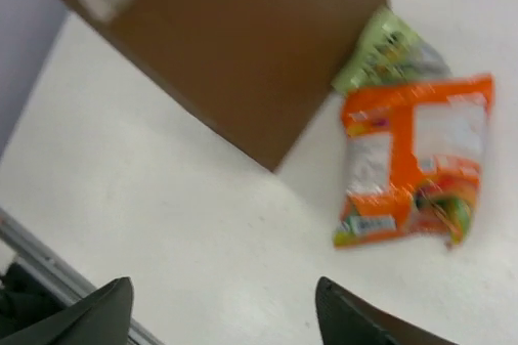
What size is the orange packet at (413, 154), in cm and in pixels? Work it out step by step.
Actual size ≈ 14.3 cm
Edges: (409, 234), (418, 83)
Apparent size = √((418 - 409)² + (234 - 83)²) = 151 px
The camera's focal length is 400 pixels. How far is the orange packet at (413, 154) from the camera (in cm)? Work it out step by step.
Distance = focal length · actual size / apparent size = 400 · 14.3 / 151 = 37.9 cm
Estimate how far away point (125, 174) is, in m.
0.551
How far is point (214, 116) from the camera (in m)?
0.318
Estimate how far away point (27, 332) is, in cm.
9.2
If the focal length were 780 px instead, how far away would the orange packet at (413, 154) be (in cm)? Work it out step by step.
Distance = focal length · actual size / apparent size = 780 · 14.3 / 151 = 73.9 cm
